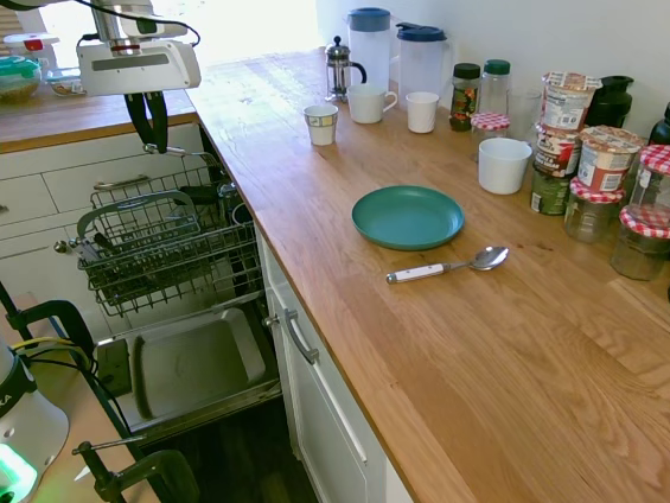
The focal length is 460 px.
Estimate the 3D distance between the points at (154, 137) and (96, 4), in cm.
20.4
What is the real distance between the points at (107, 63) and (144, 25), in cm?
10.9
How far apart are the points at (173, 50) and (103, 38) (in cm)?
10.7
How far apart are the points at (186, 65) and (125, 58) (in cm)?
10.7
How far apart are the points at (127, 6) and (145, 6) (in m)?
0.027
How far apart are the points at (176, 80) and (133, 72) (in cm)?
7.6
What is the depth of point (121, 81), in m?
0.734
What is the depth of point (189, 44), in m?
0.720
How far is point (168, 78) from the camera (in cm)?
71.3
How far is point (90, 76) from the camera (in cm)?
74.5
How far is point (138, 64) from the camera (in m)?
0.718
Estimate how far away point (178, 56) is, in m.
0.694
